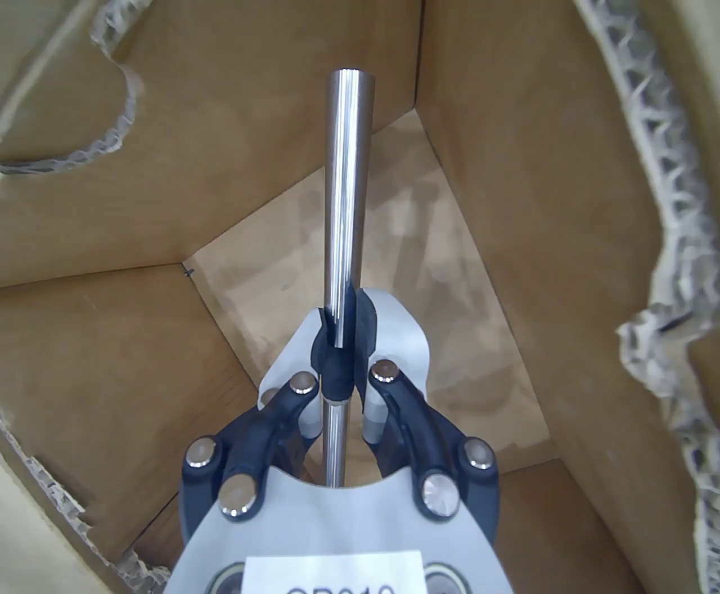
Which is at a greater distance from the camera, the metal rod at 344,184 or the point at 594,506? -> The point at 594,506.
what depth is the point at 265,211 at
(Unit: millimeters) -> 212 mm.
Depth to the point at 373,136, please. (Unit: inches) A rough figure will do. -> 7 in.
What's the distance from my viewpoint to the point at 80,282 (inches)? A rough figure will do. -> 6 in.
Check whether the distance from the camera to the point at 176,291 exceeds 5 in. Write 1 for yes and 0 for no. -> 1
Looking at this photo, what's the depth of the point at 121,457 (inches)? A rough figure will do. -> 6 in.
